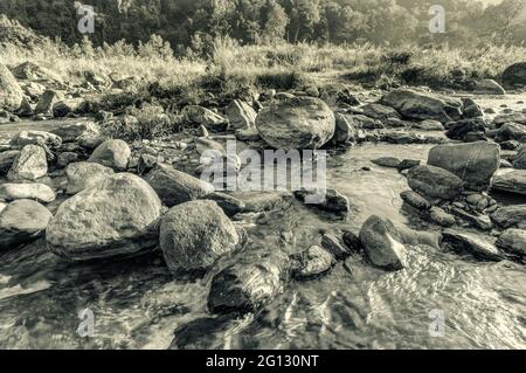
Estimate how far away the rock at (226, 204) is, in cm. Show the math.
Endpoints: (203, 197), (244, 208)
Actual size ~ 36.3 cm
Size in pixels = sqrt((244 - 203)**2 + (208 - 197)**2) = 42 px
Focal length ~ 380 px
Distance from the camera = focal length * actual size / size in pixels = 380 * 36.3 / 42 = 328.4 cm
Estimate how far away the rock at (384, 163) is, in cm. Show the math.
Endpoints: (370, 160), (401, 163)
Actual size ~ 35.6 cm
Size in pixels = sqrt((401 - 370)**2 + (163 - 160)**2) = 31 px
Distance from the camera = focal length * actual size / size in pixels = 380 * 35.6 / 31 = 436.4 cm
